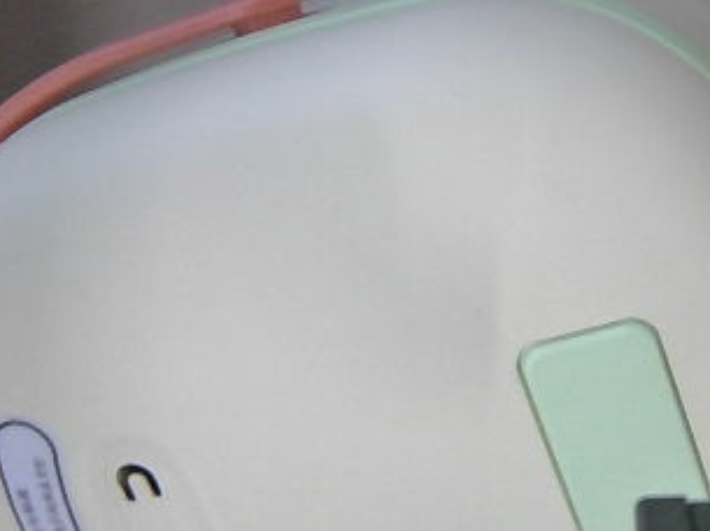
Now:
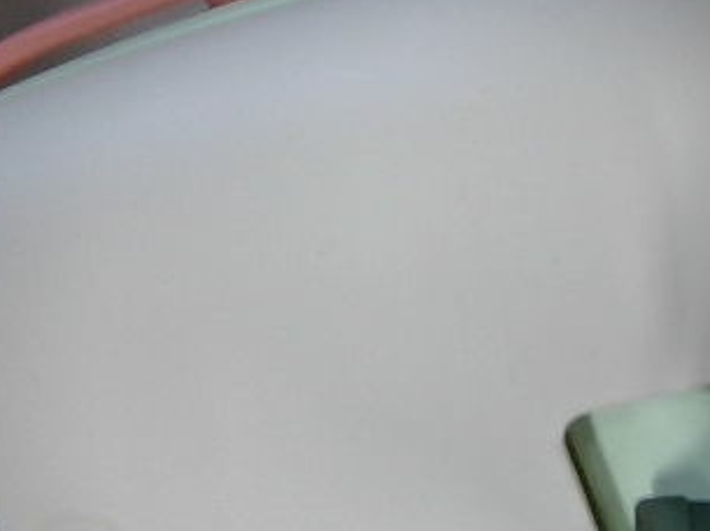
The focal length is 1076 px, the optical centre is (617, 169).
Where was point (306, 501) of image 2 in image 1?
[321, 428]
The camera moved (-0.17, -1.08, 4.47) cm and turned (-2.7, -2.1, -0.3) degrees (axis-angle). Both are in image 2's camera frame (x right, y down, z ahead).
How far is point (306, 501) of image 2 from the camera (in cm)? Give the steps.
Same point in image 1: (321, 428)
Lens distortion: small
Corrected for the turn = (321, 428) rotated by (2.7, 2.1, 0.3) degrees = (365, 371)
Parallax in y = 371 - 501 = -130 px
Pixels from centre = 371 - 169 = 202 px
Depth = (focal length × move down - pixels from centre × move ahead) / parallax = (1076 × (-1.08) - 202 × 4.47) / (-130) = (-1162.08 - 902.94) / (-130) = -2065.02 / (-130) = 15.9 cm
